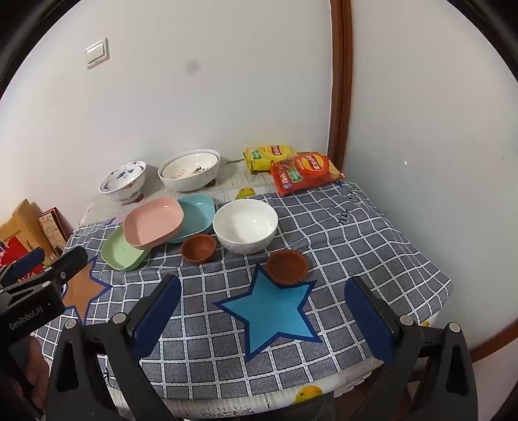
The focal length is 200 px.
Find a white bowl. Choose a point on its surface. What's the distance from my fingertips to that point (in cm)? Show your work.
Where the fingertips would meet: pixel (264, 275), depth ≈ 12.9 cm
White bowl: pixel (245, 224), depth ≈ 41.8 cm
Ahead = object depth - fingertip depth = 41.8 - 12.9 = 28.9 cm
Right of the fingertips ≈ -3.8 cm
Down from the fingertips ≈ -2.9 cm
Total distance = sqrt(ahead^2 + right^2 + down^2) = sqrt(28.9^2 + (-3.8)^2 + (-2.9)^2) = 29.3 cm
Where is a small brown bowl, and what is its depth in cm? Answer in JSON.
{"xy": [198, 247], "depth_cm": 38.8}
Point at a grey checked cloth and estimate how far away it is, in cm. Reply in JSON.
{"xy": [197, 360], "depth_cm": 23.7}
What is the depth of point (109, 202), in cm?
54.4
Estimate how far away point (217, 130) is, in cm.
61.3
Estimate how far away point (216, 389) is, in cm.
20.2
